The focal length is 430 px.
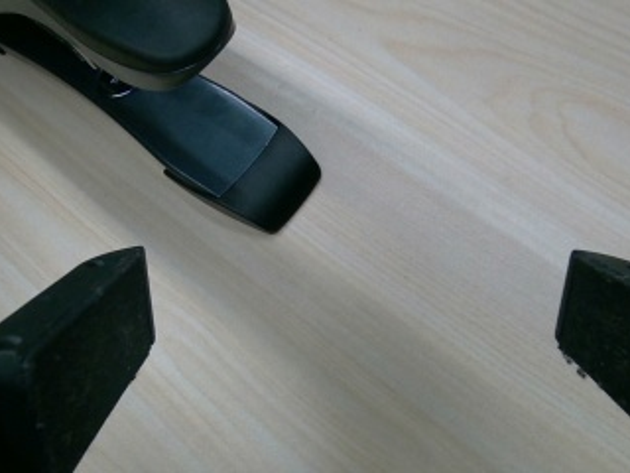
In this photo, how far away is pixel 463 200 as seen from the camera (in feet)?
0.62

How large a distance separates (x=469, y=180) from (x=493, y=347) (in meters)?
0.07

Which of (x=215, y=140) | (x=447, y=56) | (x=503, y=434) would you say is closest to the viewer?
(x=503, y=434)

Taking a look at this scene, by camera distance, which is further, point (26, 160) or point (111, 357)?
point (26, 160)

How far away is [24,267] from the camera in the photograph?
0.20m

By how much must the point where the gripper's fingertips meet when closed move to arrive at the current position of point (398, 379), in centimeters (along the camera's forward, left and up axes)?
(5.8, -2.4, -5.1)

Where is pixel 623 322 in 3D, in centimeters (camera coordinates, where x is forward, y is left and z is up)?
(7.7, -5.6, -1.6)

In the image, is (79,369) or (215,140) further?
(215,140)

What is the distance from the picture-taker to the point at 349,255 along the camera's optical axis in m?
0.19

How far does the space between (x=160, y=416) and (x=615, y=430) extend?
17.7 centimetres

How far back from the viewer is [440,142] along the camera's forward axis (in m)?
0.20

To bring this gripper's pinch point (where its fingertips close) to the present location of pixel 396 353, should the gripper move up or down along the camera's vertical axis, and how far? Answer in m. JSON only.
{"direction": "down", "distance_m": 0.041}

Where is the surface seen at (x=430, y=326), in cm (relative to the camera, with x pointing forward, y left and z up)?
(17.5, -4.7, -3.7)

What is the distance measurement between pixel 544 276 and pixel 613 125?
0.261 ft

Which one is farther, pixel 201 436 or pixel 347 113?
pixel 347 113

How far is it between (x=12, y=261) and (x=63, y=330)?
0.18 meters

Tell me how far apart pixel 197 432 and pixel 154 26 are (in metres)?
0.15

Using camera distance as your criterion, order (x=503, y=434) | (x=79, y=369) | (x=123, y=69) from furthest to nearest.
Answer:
(x=503, y=434) → (x=123, y=69) → (x=79, y=369)

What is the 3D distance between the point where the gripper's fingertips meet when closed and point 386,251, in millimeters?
77

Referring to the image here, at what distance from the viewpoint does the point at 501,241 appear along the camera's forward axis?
18.2cm

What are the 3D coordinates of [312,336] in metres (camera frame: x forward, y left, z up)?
(0.179, 0.001, -0.042)

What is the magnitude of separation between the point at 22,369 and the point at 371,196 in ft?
0.51

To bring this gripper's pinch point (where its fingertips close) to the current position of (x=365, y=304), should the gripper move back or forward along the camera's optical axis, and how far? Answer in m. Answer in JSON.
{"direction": "forward", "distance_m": 0.068}

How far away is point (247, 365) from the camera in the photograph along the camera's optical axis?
0.18m

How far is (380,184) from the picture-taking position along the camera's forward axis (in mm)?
195

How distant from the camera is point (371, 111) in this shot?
0.677ft

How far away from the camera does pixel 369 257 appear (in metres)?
0.19
